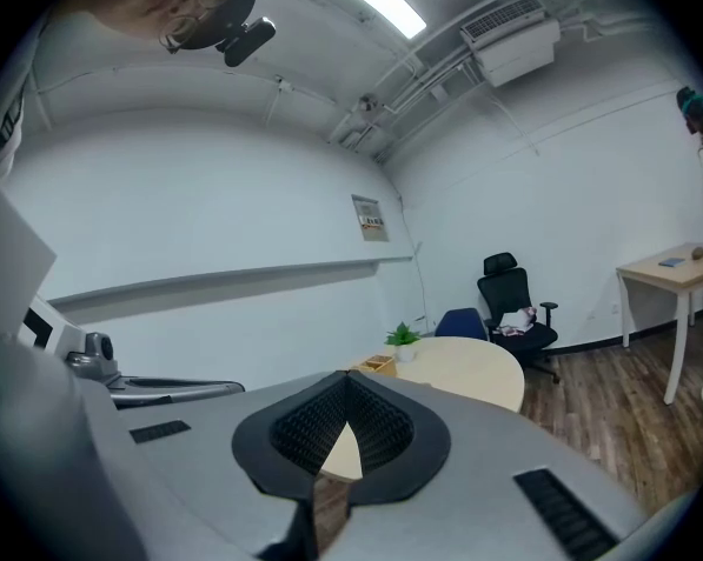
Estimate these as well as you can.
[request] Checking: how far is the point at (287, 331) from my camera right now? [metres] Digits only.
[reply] 1.22
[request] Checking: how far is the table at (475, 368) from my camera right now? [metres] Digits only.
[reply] 0.56
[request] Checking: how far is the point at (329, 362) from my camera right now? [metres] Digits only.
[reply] 1.35
